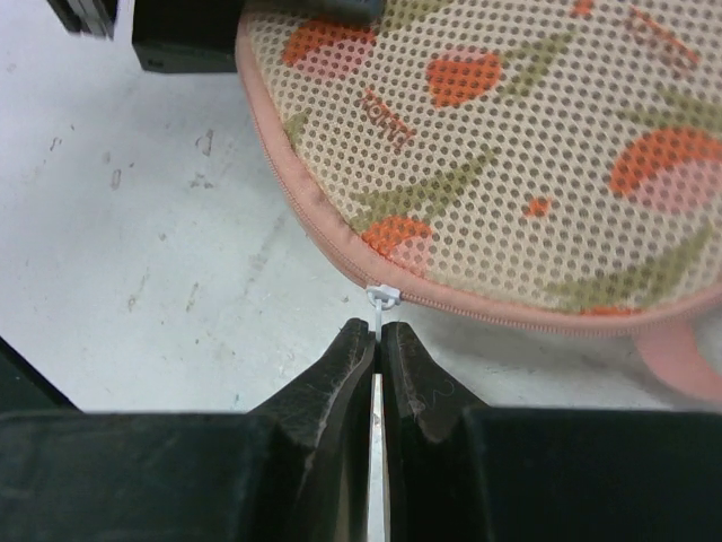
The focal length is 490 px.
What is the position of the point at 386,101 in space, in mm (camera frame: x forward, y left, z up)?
(163, -9, 57)

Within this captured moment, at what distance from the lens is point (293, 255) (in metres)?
0.218

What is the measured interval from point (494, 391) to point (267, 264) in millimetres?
112

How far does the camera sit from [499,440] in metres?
0.033

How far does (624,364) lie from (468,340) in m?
0.053

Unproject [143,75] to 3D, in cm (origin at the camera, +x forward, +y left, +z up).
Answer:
(28.3, 12.3, 11.1)

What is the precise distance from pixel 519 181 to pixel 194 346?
0.161 metres

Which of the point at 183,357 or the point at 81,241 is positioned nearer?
the point at 183,357

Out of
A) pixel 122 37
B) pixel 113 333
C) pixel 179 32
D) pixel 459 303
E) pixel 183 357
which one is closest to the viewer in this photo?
pixel 459 303

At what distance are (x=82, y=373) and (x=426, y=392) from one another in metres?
0.227

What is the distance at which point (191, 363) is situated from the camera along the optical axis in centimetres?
22.8

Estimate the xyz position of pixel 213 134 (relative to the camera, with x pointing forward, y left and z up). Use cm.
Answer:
(25.2, 7.4, 6.9)

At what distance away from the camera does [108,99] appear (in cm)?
29.0

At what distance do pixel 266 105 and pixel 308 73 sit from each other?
18mm

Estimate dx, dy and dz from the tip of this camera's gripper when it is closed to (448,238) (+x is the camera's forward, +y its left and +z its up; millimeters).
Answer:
(4, -23, 28)

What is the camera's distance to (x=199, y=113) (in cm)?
25.9

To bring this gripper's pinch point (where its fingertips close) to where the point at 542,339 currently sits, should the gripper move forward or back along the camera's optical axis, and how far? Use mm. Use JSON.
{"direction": "forward", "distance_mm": 21}

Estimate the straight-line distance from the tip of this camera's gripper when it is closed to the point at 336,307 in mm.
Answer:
58

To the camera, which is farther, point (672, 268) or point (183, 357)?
point (183, 357)

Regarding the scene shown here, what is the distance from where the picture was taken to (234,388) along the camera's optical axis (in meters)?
0.216

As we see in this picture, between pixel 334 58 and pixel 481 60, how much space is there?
0.165ft

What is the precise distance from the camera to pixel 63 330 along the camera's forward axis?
0.265 metres

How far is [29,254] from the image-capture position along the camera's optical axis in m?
0.288

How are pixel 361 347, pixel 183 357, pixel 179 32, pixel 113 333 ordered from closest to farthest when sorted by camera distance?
pixel 361 347 → pixel 179 32 → pixel 183 357 → pixel 113 333

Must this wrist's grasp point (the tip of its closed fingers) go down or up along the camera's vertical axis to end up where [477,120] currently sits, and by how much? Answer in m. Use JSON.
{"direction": "up", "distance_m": 0.067}

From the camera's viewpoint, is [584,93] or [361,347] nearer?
[361,347]

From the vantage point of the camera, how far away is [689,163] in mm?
141
